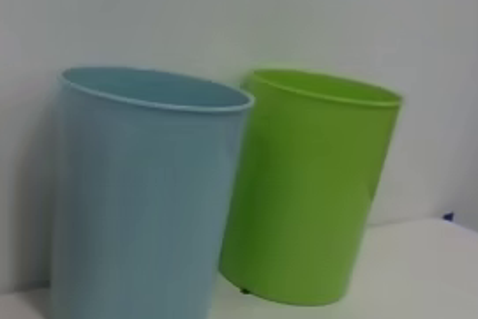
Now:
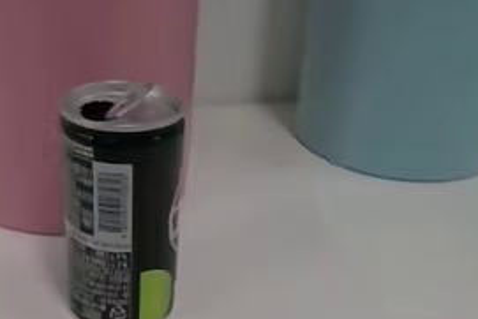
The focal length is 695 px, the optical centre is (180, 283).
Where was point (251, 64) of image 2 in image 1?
[8, 261]
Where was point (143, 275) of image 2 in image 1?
out of view
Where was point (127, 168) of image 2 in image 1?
out of view
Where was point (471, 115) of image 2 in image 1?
[185, 306]
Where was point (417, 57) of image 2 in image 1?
[139, 271]
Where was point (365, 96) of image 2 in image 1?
[105, 298]
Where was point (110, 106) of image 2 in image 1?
out of view
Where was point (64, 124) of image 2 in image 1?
out of view
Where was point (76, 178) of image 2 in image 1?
out of view
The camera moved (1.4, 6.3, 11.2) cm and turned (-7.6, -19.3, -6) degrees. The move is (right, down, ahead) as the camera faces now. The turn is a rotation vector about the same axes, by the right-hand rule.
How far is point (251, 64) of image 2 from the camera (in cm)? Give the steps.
Match in image 1: (8, 261)
Lens distortion: small
With the camera's turn undone = (8, 261) rotated by (7.6, 19.3, 6) degrees = (253, 163)
Parallax in y = 163 − 64 = 99 px
Pixels from centre = 163 − 283 = -120 px
Depth = (focal length × move down − pixels from centre × move ahead) ÷ parallax = (695 × 6.3 − (-120) × 11.2) ÷ 99 = (4378.5 − (-1344)) ÷ 99 = 5722.5 ÷ 99 = 57.8 cm
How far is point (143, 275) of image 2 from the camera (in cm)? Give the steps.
Match in image 1: out of view, so can't triangulate
Depth by eye ≈ 31.0 cm
